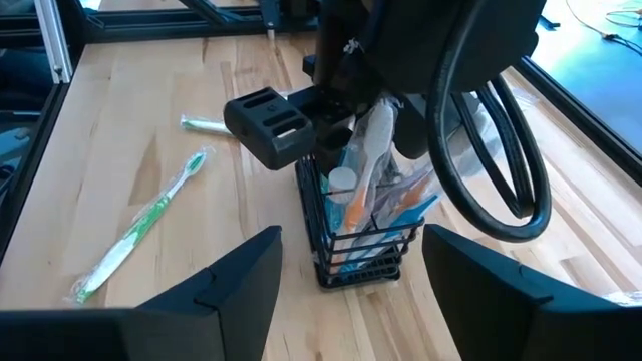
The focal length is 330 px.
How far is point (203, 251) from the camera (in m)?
0.321
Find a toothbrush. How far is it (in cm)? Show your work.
Pixel: (125, 245)
Endpoints: (76, 301), (206, 153)
Apparent span = √((206 - 76)² + (301 - 153)²) = 197 px
Actual span ≈ 18.8 cm
Depth = focal length × actual span / apparent span = 330 × 18.8 / 197 = 31.5 cm
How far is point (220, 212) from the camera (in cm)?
35.0
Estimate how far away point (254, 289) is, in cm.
7.6
